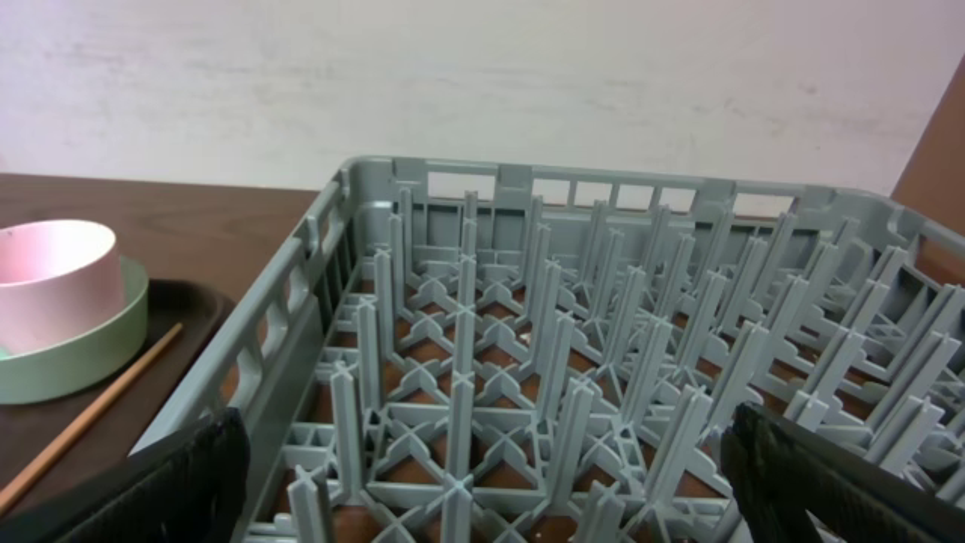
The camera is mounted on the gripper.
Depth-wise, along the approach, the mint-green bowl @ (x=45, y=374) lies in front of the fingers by 15.4cm.
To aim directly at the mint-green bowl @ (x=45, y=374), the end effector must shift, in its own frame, down.
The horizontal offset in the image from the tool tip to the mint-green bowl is 24.9cm to the left.
